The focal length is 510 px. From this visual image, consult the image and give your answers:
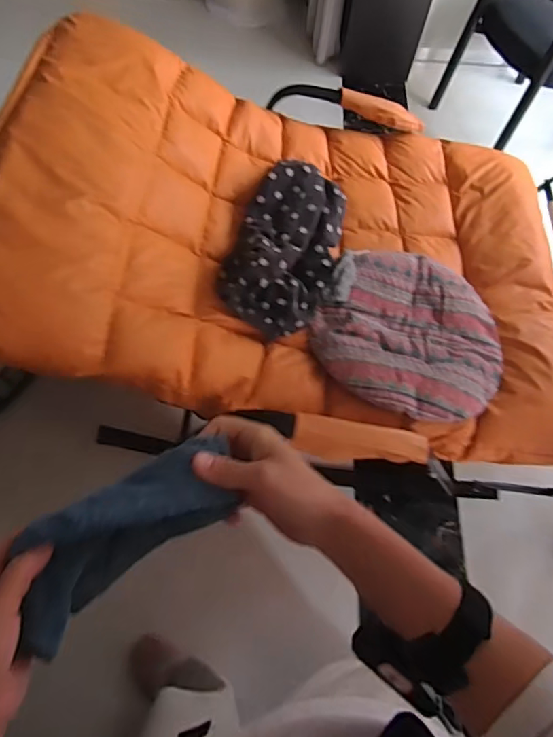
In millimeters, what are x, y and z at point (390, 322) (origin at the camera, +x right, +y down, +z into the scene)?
(250, -115, 1150)

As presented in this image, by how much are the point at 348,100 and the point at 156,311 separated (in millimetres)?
779

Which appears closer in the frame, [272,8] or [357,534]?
[357,534]

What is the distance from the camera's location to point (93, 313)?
0.900 m

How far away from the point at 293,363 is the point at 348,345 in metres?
0.122

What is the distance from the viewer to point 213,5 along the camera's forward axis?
204.9 cm

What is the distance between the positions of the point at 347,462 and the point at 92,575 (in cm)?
108.1

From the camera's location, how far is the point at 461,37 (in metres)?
1.623

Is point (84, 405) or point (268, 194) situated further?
point (84, 405)

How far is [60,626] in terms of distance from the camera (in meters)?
0.395

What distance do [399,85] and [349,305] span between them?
1.340 metres

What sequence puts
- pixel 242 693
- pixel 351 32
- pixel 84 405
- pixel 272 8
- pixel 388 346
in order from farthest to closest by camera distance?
pixel 272 8
pixel 351 32
pixel 242 693
pixel 84 405
pixel 388 346

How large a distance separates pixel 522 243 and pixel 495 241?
0.195ft

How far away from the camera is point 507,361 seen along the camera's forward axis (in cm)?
115.3

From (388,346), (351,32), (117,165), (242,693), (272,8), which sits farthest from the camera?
(272,8)

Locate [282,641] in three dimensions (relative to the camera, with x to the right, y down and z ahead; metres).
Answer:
(0.010, 0.701, 1.565)

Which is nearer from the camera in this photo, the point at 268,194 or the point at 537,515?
the point at 268,194

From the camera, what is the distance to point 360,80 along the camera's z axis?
1960mm

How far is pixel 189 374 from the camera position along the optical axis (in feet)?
3.229

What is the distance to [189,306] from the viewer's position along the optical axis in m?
1.029

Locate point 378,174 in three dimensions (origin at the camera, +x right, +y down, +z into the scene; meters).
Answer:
(0.275, -0.536, 1.326)

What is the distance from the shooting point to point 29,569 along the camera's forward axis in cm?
38.8

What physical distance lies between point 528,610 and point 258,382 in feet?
2.843
